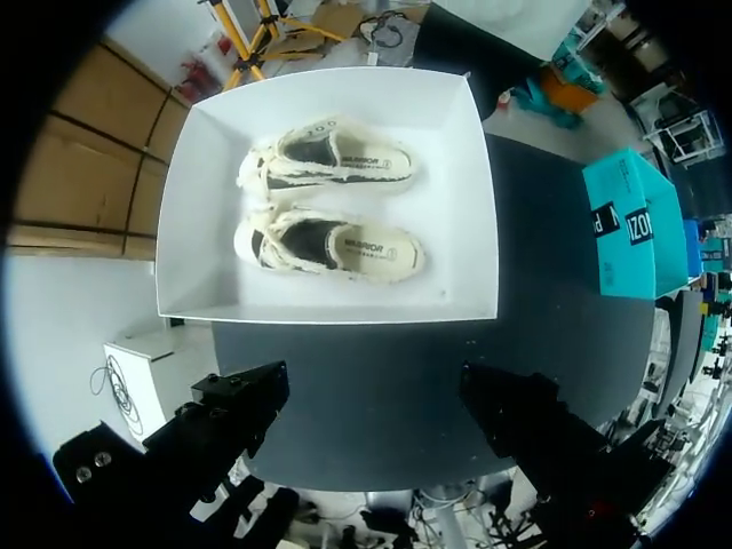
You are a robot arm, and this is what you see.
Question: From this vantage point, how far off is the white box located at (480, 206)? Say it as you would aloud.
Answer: two hundred thirty-three millimetres

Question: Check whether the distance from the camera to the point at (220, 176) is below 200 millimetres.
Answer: no

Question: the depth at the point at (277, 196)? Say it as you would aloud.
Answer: three hundred ten millimetres

